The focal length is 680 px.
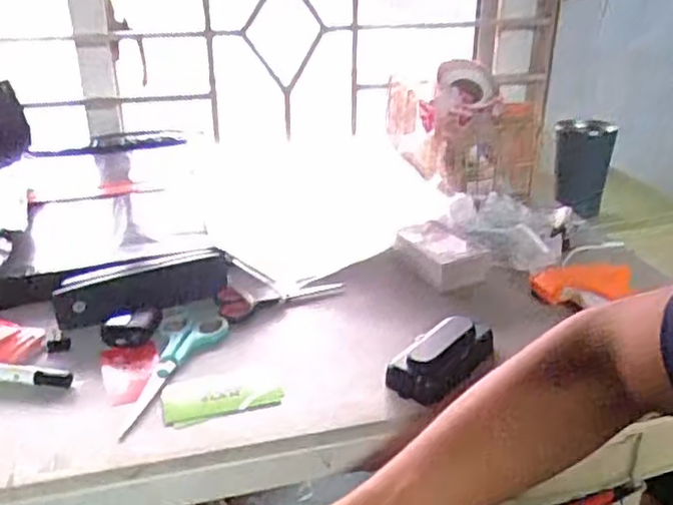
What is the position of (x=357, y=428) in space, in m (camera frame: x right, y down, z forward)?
(0.015, 0.132, 0.508)

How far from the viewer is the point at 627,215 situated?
1.030 metres

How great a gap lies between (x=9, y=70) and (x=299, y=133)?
0.460m

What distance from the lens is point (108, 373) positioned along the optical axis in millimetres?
581

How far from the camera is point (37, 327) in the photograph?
0.636m

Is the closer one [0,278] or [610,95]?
[0,278]

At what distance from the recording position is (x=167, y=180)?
112.2 centimetres

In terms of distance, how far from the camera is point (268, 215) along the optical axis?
1.286m

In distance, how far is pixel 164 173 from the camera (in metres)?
1.115

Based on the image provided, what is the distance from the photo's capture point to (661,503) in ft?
4.077

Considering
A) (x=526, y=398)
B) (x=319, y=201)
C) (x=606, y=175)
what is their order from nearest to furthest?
(x=526, y=398)
(x=606, y=175)
(x=319, y=201)

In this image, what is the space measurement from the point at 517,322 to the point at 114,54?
0.773m

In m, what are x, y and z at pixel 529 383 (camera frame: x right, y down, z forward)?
(0.127, 0.086, 0.445)

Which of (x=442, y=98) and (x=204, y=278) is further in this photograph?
(x=442, y=98)

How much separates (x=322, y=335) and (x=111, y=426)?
20.1 cm

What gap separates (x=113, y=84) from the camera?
1.088m

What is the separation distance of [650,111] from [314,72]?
27.08 inches

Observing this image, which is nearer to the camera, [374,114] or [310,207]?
[374,114]

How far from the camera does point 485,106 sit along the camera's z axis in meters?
0.886

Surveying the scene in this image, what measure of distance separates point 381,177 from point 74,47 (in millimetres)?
578

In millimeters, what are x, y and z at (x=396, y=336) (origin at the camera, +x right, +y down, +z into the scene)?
(54, 75, 611)

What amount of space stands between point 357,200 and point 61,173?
56.9cm

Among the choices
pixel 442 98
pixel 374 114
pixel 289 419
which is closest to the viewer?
pixel 289 419
